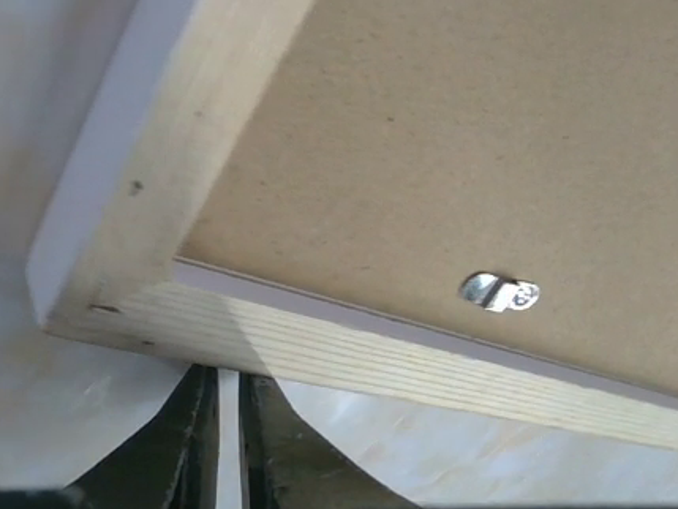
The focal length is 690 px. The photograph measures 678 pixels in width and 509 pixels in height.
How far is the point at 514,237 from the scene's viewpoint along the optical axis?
0.519 ft

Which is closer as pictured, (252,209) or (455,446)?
(252,209)

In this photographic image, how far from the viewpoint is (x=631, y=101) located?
5.83 inches

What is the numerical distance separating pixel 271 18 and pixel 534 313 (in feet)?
0.369

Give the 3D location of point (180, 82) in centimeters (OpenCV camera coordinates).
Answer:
(-2.2, -2.4, 9.2)

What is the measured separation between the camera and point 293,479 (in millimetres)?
76

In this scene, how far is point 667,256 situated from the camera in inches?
7.33

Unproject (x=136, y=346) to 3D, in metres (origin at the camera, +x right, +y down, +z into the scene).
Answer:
(-0.037, 0.017, 0.120)

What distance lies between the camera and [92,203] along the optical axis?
10.0cm

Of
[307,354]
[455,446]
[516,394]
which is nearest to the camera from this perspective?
[307,354]

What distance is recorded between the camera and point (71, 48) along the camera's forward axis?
3.80 inches

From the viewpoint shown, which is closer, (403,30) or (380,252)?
(403,30)

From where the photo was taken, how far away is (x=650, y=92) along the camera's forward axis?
0.149m

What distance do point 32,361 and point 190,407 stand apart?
0.136ft

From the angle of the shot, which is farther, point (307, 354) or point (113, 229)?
point (307, 354)

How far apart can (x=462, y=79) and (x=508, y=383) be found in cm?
8.5

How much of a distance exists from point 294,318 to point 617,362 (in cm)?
11.6

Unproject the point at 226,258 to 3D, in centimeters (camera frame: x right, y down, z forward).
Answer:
(-2.1, 0.1, 12.7)

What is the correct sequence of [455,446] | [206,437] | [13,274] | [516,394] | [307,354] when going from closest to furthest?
1. [206,437]
2. [13,274]
3. [307,354]
4. [516,394]
5. [455,446]

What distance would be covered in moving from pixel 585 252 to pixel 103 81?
11.9cm

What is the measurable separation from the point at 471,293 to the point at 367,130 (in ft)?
0.183

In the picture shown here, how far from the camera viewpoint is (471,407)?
0.178m

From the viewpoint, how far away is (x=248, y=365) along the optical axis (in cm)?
13.6
